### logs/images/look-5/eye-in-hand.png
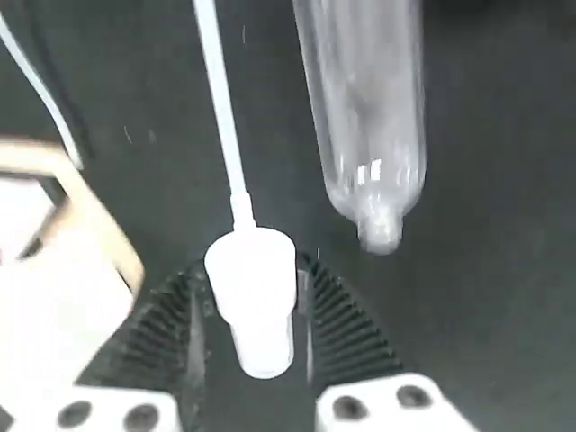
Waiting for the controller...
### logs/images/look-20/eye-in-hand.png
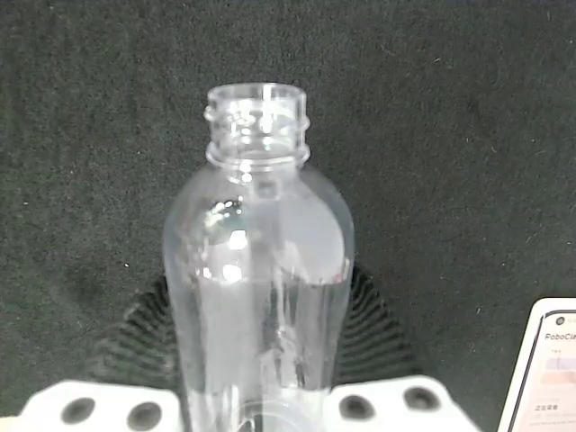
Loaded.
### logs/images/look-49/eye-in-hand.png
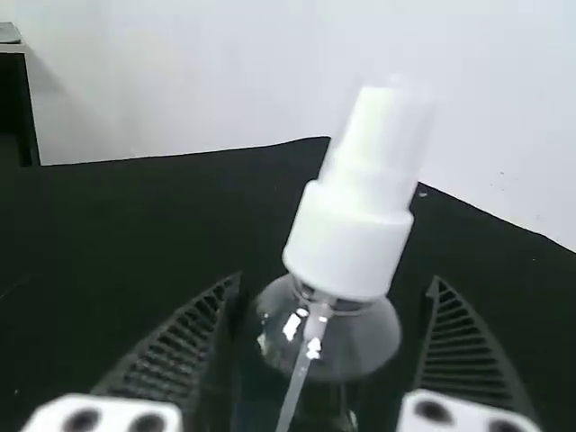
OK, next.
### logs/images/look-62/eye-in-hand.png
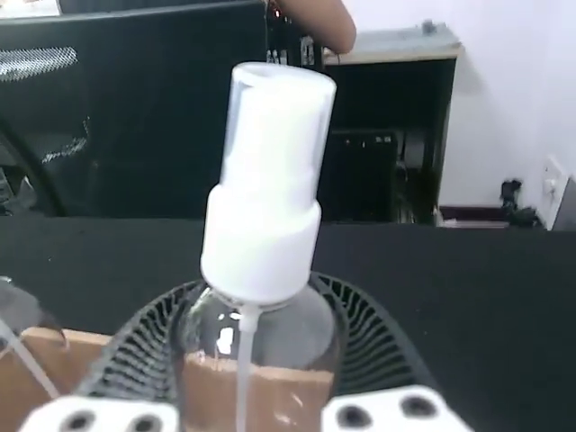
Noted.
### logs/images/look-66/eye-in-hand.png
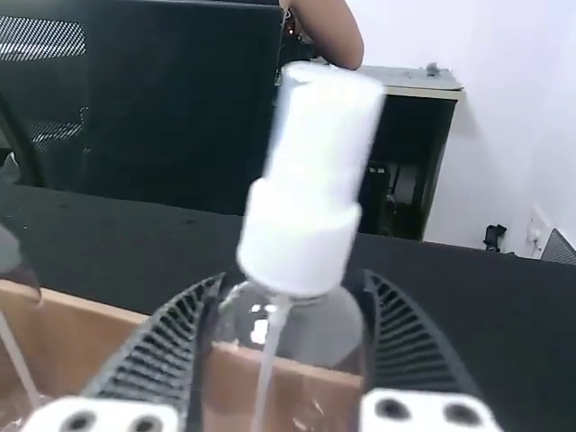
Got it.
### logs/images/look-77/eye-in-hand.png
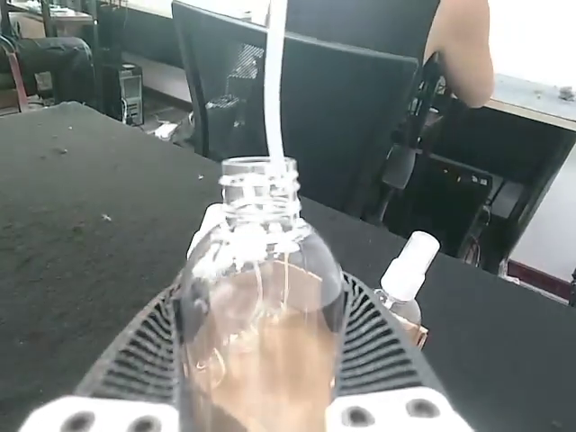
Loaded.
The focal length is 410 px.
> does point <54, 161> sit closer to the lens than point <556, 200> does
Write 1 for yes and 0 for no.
1
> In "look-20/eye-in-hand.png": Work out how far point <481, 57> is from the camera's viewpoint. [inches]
7.4 inches.
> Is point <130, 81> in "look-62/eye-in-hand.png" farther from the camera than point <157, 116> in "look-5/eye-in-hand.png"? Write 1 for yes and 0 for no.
1
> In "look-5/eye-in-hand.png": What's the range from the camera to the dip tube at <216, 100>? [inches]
7.0 inches.
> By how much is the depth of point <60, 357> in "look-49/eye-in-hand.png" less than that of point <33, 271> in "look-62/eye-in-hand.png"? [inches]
5.2 inches.
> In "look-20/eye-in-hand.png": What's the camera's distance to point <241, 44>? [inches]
6.8 inches.
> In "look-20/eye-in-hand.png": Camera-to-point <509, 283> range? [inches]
8.5 inches.
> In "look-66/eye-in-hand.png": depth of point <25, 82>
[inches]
22.7 inches.
